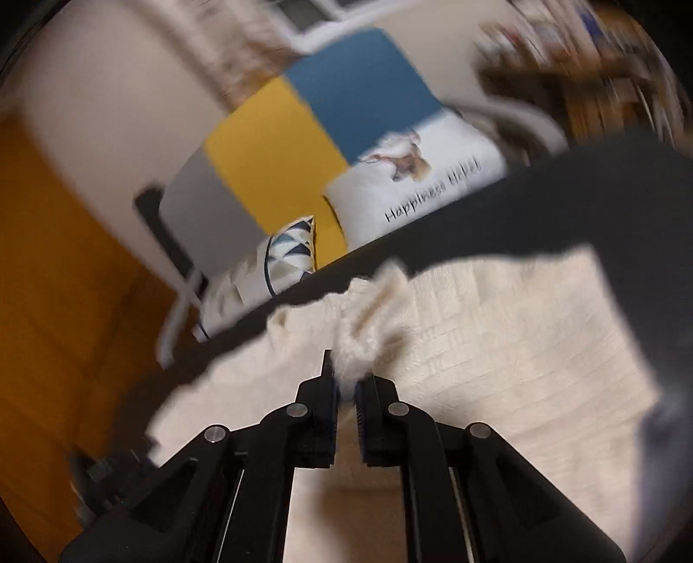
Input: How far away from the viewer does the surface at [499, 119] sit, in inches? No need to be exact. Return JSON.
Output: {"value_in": 17}
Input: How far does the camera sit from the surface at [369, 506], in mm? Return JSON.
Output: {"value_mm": 135}
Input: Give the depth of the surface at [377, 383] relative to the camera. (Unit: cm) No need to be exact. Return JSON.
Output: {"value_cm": 10}
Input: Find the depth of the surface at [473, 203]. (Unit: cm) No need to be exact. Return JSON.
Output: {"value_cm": 29}
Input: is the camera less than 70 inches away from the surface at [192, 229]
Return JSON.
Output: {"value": true}
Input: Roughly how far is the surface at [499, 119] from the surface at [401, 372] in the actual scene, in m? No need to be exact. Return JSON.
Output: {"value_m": 0.60}
